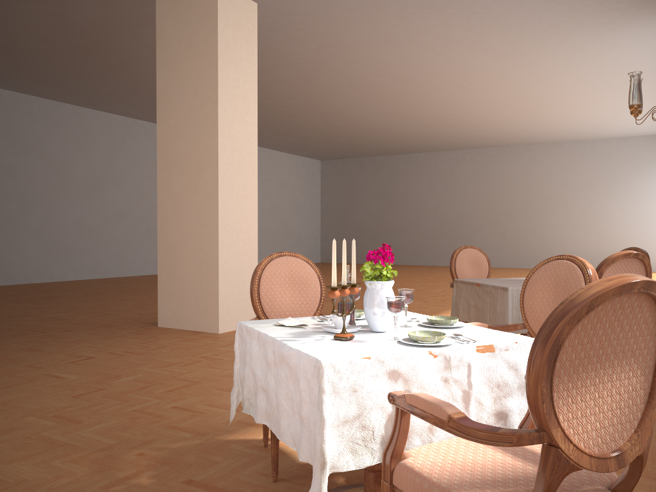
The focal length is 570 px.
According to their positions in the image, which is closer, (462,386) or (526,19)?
(462,386)

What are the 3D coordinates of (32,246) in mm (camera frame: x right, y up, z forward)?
(-6315, 127, 12160)

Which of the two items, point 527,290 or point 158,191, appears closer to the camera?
point 527,290

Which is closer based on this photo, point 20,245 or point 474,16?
point 474,16

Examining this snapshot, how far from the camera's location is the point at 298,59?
31.5 ft

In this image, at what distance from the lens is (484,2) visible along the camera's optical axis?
724cm

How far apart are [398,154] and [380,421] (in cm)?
1945

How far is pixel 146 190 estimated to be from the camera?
14802 mm

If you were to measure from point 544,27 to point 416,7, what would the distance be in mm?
2071

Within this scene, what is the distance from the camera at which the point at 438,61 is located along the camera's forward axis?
9.67 meters

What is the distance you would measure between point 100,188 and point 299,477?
41.5 feet

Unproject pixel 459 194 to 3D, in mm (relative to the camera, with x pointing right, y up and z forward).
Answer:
(4496, 2007, 19497)

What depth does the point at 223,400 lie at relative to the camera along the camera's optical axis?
11.4 ft

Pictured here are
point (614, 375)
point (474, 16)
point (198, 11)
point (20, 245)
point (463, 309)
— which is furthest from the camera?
point (20, 245)

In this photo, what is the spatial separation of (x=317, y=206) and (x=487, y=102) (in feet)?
34.1

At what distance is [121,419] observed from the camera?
3112mm

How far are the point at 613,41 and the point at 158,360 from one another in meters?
8.17

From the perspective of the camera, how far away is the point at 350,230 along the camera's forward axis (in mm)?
21669

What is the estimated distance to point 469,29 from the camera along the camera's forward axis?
8.18 meters

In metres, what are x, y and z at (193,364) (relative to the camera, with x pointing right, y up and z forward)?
(-1.05, -0.88, 4.46)

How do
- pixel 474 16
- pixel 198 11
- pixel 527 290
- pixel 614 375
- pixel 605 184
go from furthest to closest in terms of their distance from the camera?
pixel 605 184 → pixel 474 16 → pixel 198 11 → pixel 527 290 → pixel 614 375

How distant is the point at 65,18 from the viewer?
7.80m

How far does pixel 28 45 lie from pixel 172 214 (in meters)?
4.92
